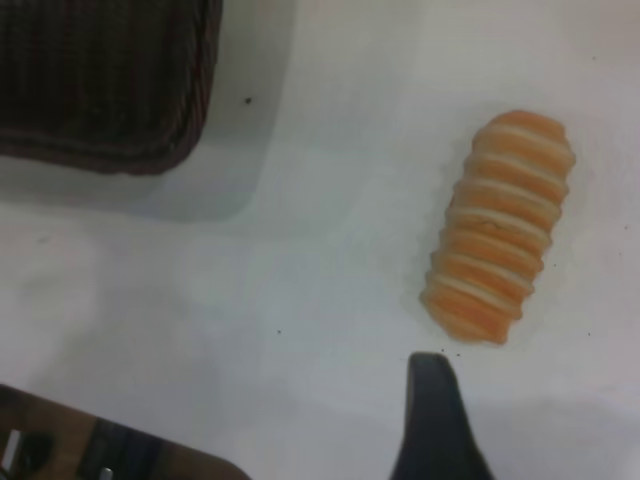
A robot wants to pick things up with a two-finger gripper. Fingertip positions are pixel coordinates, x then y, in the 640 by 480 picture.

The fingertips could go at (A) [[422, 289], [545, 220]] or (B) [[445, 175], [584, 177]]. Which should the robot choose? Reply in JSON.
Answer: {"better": "B", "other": "too_narrow"}

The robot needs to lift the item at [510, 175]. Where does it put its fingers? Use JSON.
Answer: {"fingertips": [[428, 208], [568, 250]]}

